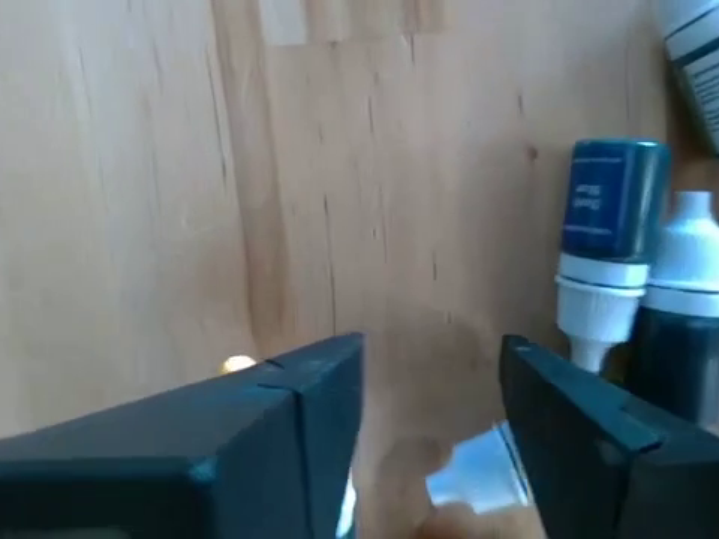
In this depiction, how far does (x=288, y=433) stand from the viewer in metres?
0.06

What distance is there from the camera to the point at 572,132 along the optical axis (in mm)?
106

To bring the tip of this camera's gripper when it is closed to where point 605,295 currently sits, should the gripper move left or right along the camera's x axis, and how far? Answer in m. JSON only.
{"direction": "right", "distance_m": 0.031}

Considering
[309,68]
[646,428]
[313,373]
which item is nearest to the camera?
[646,428]

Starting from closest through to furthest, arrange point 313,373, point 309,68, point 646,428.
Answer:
point 646,428, point 313,373, point 309,68

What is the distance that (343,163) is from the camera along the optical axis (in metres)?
0.11

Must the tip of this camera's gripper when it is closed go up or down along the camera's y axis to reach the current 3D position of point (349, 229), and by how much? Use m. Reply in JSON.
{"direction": "up", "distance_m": 0.029}

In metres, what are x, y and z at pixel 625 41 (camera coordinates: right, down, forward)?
(0.058, -0.050, 0.102)

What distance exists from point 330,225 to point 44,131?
0.07 meters

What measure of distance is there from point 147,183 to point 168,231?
0.01 m

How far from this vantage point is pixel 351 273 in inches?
4.45

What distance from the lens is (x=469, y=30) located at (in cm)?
10.5

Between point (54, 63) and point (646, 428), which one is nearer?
point (646, 428)

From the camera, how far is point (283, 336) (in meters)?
0.12

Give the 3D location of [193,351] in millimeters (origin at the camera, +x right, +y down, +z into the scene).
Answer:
(-39, 19, 118)

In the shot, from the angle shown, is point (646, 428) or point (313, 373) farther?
point (313, 373)

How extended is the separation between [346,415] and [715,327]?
75 mm

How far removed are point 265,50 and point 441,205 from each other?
2.03 inches

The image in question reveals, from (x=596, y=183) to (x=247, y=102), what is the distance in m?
0.08

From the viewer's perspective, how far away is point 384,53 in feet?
0.35

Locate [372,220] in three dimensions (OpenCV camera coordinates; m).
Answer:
(0.003, -0.011, 0.111)

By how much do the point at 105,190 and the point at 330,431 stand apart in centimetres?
8.0

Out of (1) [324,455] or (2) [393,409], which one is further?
(2) [393,409]

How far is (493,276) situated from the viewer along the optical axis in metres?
0.11

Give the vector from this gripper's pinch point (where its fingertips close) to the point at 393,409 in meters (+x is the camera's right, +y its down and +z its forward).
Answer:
(-0.010, 0.014, 0.008)

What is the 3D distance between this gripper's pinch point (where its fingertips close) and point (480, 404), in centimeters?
1.8

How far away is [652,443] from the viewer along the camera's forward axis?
0.06 m
